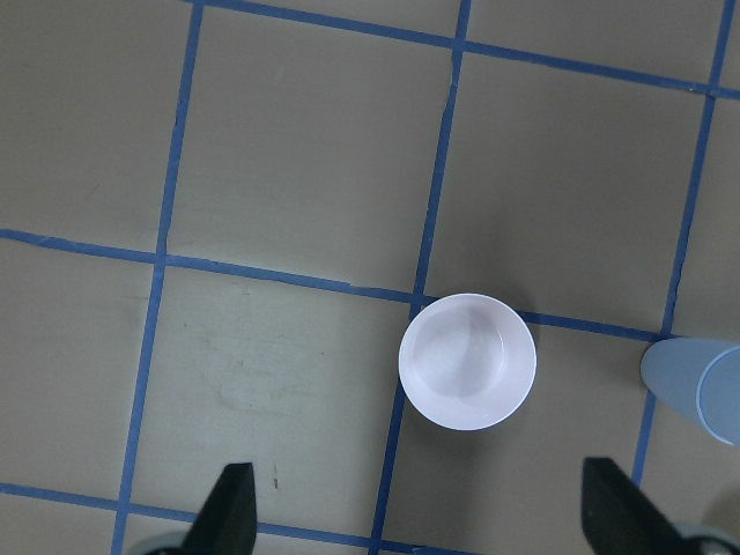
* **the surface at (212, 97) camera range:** 49 centimeters
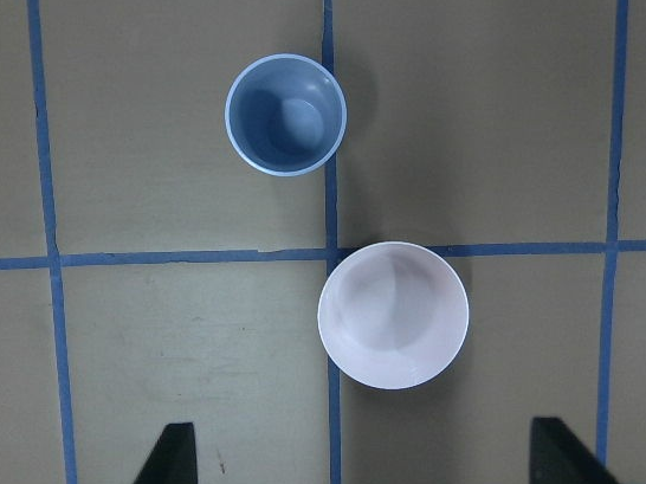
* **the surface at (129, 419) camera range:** 49 centimeters
